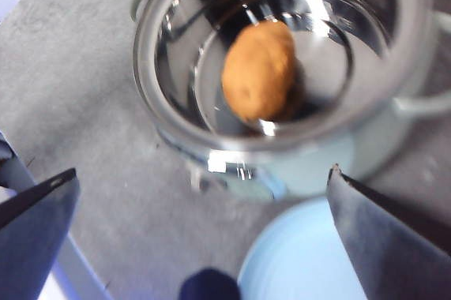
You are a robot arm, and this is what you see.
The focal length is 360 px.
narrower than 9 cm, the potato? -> yes
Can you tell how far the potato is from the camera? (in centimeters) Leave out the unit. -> 29.9
